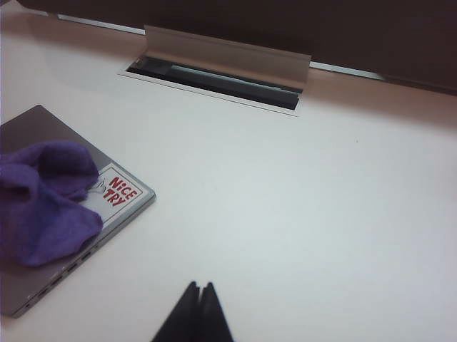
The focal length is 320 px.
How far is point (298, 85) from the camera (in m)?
0.648
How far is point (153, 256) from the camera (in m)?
0.430
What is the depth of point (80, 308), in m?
0.392
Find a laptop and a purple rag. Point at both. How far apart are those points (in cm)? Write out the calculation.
Laptop: at (24, 284), depth ≈ 39.1 cm
Purple rag: at (45, 227), depth ≈ 41.6 cm
Offset in the image plane ≈ 6.5 cm
Depth offset = 41.6 - 39.1 = 2.5 cm
Total distance = √(offset in the image plane² + depth offset²) = √(6.5² + 2.5²) = 7.0 cm
